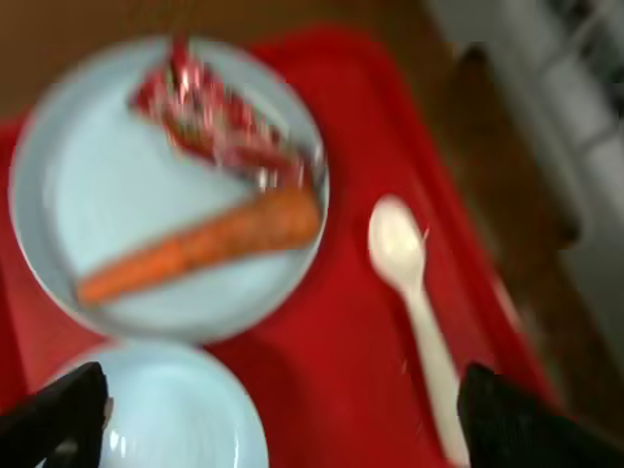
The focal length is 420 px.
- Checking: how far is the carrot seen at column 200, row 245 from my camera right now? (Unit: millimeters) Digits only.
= 224
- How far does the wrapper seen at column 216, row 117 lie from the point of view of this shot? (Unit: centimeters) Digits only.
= 25.7
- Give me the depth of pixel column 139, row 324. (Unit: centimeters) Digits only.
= 24.2
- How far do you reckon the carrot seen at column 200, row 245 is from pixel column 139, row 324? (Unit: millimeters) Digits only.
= 65
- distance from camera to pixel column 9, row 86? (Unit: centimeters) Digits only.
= 27.6
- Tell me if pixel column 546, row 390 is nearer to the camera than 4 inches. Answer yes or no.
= No
